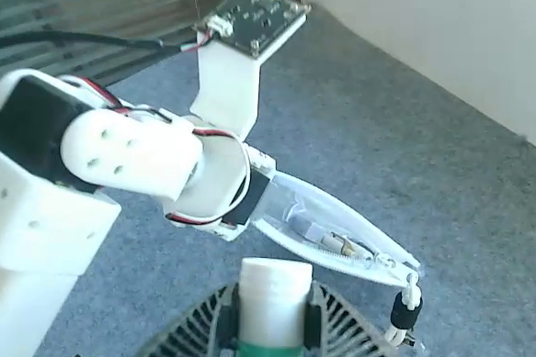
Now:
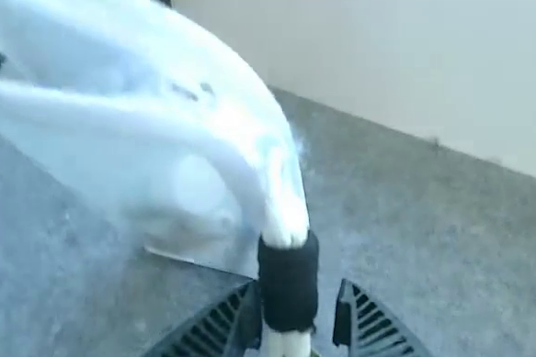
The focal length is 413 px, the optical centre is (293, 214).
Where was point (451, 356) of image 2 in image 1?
[483, 327]
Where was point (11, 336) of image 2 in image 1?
[232, 276]
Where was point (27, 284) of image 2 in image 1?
[233, 243]
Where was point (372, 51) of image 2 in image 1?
[484, 50]
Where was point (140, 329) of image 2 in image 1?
hidden
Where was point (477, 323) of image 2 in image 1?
[507, 308]
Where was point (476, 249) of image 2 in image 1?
[525, 251]
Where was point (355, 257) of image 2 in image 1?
[435, 248]
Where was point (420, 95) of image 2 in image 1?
[519, 97]
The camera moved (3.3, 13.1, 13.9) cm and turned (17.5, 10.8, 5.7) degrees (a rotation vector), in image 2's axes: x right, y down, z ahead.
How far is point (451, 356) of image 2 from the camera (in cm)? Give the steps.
In image 1: (483, 327)
Lens distortion: small
Corrected for the turn = (483, 327) rotated by (-17.5, -10.8, -5.7) degrees = (430, 447)
Parallax in y = 447 - 356 = 91 px
Pixels from centre = 447 - 214 = 233 px
Depth = (focal length * move down - pixels from centre * move ahead) / parallax = (413 * 13.1 - 233 * 13.9) / 91 = (5410.3 - 3238.7) / 91 = 2171.6 / 91 = 23.9 cm
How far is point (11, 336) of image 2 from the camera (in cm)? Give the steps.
In image 1: (232, 276)
Lens distortion: small
Corrected for the turn = (232, 276) rotated by (-17.5, -10.8, -5.7) degrees = (152, 434)
Parallax in x = 152 - 11 = 141 px
Pixels from centre = 152 - 293 = -141 px
Depth = (focal length * move right - pixels from centre * move ahead) / parallax = (413 * 3.3 - (-141) * 13.9) / 141 = (1362.9 - (-1959.9)) / 141 = 3322.8 / 141 = 23.6 cm
